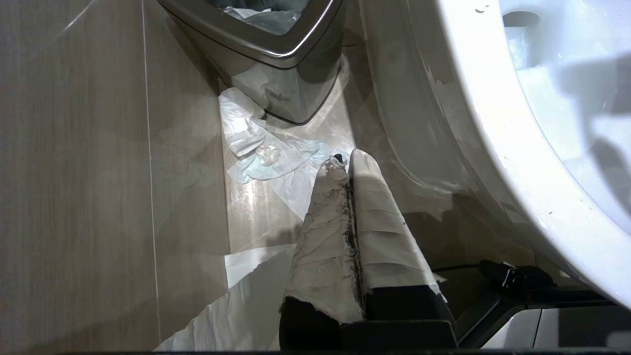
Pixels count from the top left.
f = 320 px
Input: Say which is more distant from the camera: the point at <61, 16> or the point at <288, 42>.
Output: The point at <288, 42>.
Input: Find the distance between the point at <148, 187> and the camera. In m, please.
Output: 0.414 m.
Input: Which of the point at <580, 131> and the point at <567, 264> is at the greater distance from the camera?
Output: The point at <580, 131>.
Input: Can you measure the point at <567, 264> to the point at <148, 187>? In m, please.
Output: 0.446 m.
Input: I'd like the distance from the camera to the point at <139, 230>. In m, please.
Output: 0.385 m.
